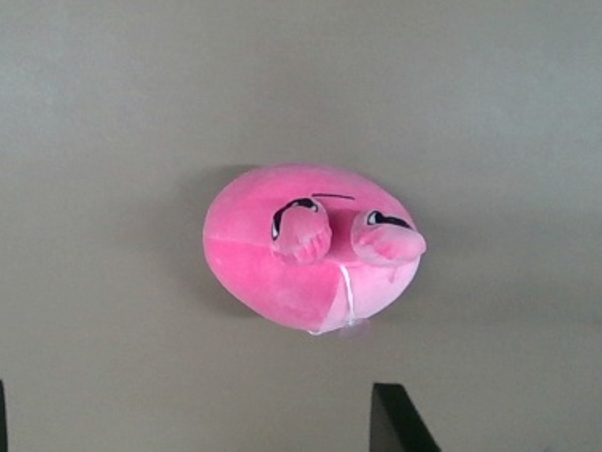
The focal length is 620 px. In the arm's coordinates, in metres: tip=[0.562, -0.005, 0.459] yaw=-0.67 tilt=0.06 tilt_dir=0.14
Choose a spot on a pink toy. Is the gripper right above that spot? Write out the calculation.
Pink toy: pixel (308, 243)
Going straight down, the gripper lands at: (197, 228)
Offset right in the image ≈ 0.079 m
Offset up in the image ≈ 0.009 m (as if seen from straight overhead; perspective puts the point's pixel below the landing spot)
Image right, in the arm's axes = (cos(yaw), sin(yaw)) = (cos(-0.67), sin(-0.67)) = (0.784, -0.621)
Image up, in the arm's axes = (-sin(yaw), cos(yaw)) = (0.621, 0.784)
Move = offset right × image right + offset up × image up = 0.079 × (0.784, -0.621) + 0.009 × (0.621, 0.784) = (0.068, -0.042) m
Goal = tip + move = (0.562, -0.005) + (0.068, -0.042) = (0.630, -0.047) m
Distance to move = √(0.068² + (-0.042)²) = 0.080 m
Lined up (within 0.02 m)? 0.080 ≥ 0.02, so no
